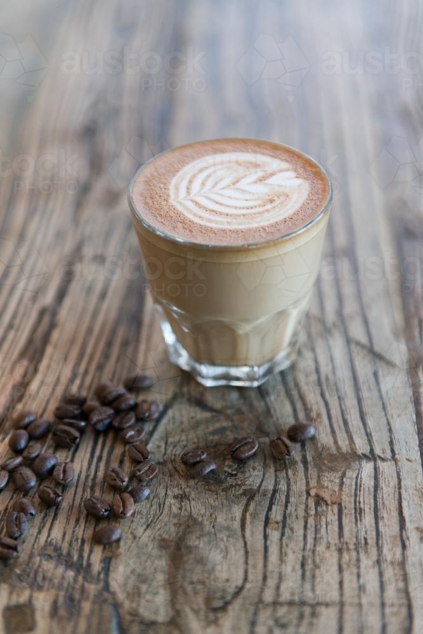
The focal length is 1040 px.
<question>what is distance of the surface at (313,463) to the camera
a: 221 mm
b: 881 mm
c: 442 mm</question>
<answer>c</answer>
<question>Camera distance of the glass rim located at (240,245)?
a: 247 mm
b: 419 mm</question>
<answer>b</answer>
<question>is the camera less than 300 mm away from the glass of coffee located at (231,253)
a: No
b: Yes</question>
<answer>a</answer>
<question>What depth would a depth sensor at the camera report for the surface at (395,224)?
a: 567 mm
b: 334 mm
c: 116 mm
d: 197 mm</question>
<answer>a</answer>
